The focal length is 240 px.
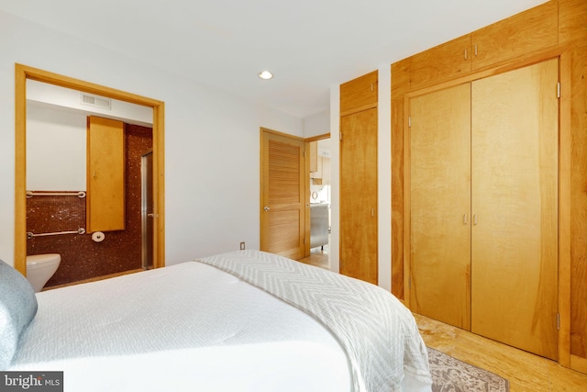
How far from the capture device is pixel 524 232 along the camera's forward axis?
5.84 feet

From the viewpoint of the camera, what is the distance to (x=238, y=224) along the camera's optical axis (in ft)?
10.8

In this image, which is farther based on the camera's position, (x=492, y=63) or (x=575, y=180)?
(x=492, y=63)

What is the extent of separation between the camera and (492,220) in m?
1.92

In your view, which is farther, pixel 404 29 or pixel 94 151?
pixel 94 151

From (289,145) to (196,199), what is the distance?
1.82 metres

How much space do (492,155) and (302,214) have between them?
286 cm

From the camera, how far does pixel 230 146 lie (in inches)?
127

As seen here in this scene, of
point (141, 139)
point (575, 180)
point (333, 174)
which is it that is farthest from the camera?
point (141, 139)

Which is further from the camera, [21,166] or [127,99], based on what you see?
[127,99]

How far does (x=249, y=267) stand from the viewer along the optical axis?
157 cm

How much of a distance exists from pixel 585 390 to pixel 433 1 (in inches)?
103

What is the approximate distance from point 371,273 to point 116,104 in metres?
3.81

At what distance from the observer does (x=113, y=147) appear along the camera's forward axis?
336 centimetres

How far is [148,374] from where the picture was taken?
0.70 m

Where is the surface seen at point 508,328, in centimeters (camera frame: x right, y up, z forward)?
(163, -100, 185)

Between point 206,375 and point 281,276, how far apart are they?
708mm

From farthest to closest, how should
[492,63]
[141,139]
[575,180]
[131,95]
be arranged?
[141,139] > [131,95] > [492,63] > [575,180]

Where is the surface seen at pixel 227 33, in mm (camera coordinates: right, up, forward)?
(-549, 1358, 2037)

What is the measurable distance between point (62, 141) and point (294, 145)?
318 cm

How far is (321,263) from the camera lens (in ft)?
13.2

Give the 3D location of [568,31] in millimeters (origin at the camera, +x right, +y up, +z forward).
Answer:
(1832, 1095, 1624)

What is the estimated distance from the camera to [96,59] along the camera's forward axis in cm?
220
